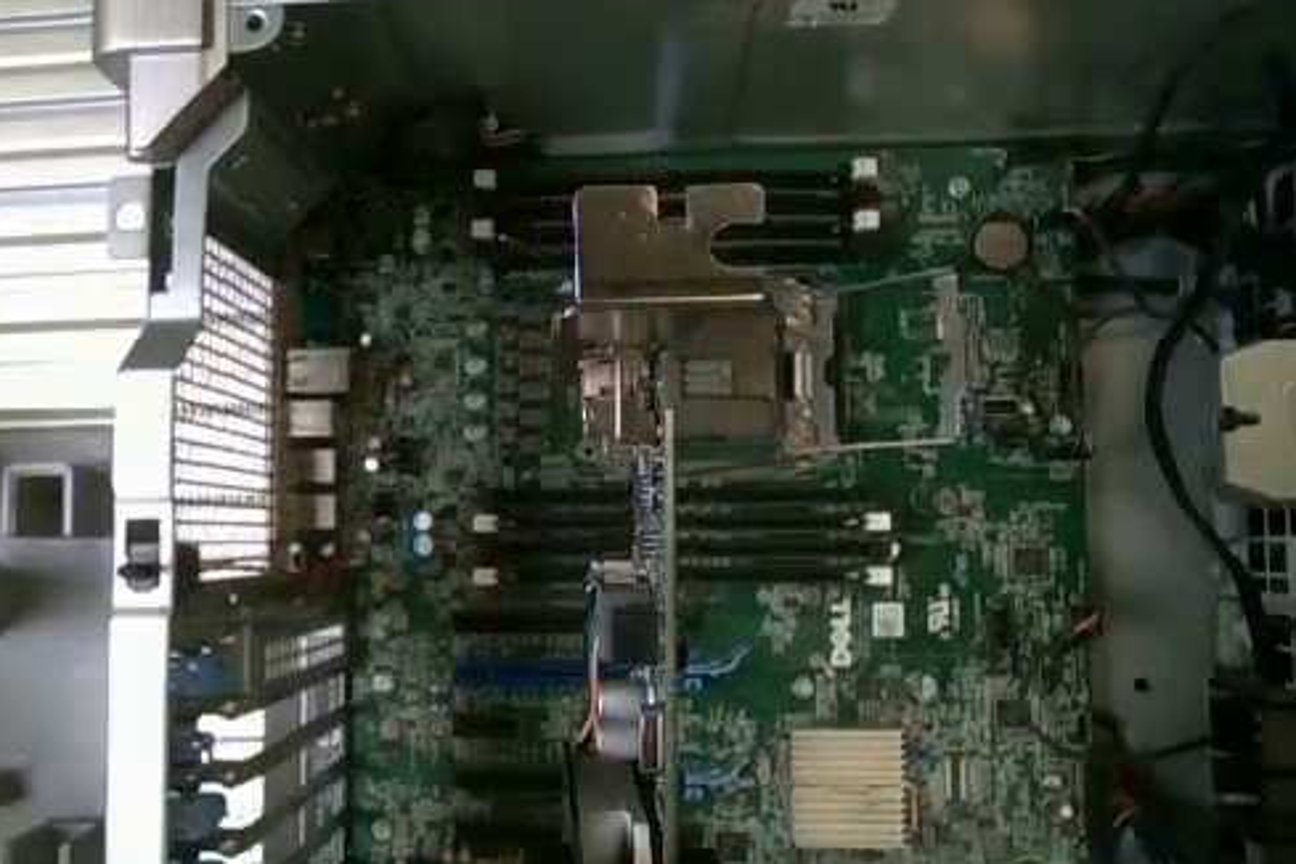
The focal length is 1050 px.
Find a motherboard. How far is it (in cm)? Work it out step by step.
Location: (886, 560)
Edge pixels: (339, 557), (1086, 545)
Size in pixels = √((1086 − 339)² + (557 − 545)²) = 747 px
Actual size ≈ 29.1 cm
Distance from the camera = focal length × actual size / size in pixels = 1050 × 29.1 / 747 = 40.9 cm
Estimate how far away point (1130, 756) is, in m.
0.397
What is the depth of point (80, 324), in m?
0.465
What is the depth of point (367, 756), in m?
0.420
